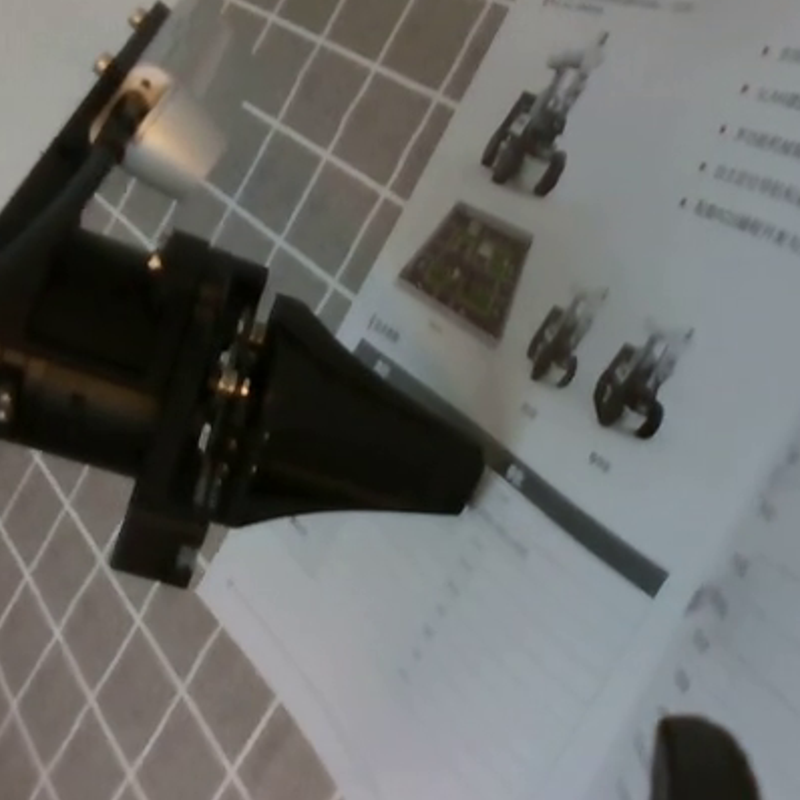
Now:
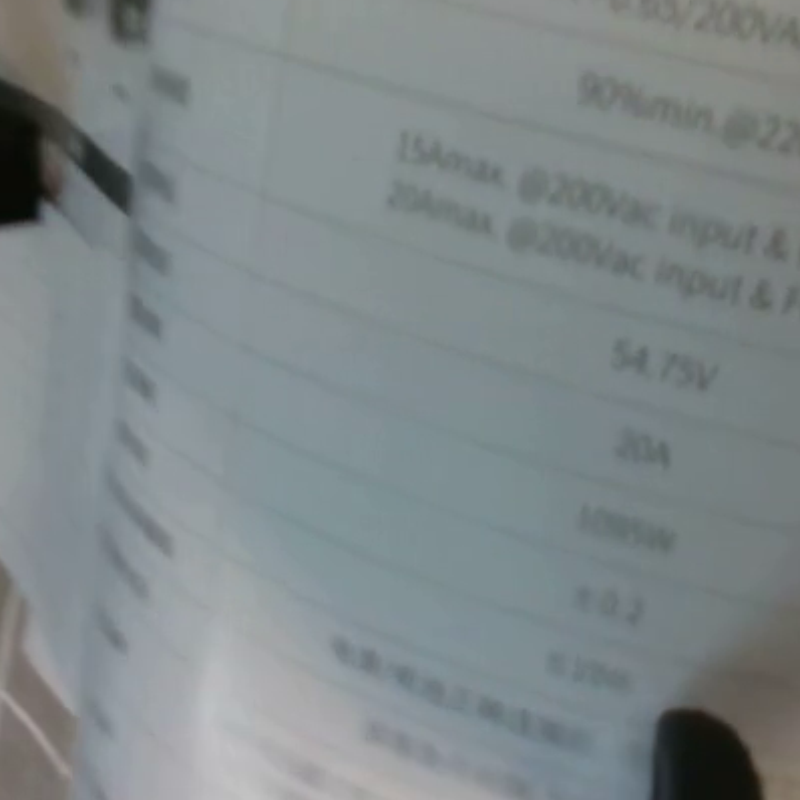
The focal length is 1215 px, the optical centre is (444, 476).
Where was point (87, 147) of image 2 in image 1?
[529, 478]
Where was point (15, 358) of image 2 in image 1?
[398, 610]
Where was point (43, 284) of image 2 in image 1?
[447, 563]
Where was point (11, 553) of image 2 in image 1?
[340, 761]
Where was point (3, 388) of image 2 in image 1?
[377, 629]
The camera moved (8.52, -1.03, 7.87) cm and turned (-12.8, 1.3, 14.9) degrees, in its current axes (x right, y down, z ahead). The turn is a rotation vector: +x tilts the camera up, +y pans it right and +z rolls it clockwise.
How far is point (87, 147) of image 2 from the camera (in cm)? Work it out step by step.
Same point in image 1: (529, 478)
Lens distortion: small
Corrected for the turn = (529, 478) rotated by (12.8, -1.3, -14.9) degrees = (465, 186)
Shift in x = 465 - 87 = 378 px
Pixels from centre = 465 - 444 = 21 px
Depth = (focal length * move right - pixels from centre * move ahead) / shift = (1215 * 8.52 - 21 * 7.87) / 378 = (10351.8 - 165.27) / 378 = 10186.53 / 378 = 26.9 cm
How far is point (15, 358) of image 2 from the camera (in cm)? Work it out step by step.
Same point in image 1: (398, 610)
Lens distortion: small
Corrected for the turn = (398, 610) rotated by (12.8, -1.3, -14.9) degrees = (371, 351)
Shift in x = 371 - 15 = 356 px
Pixels from centre = 371 - 444 = -73 px
Depth = (focal length * move right - pixels from centre * move ahead) / shift = (1215 * 8.52 - (-73) * 7.87) / 356 = (10351.8 - (-574.51)) / 356 = 10926.31 / 356 = 30.7 cm
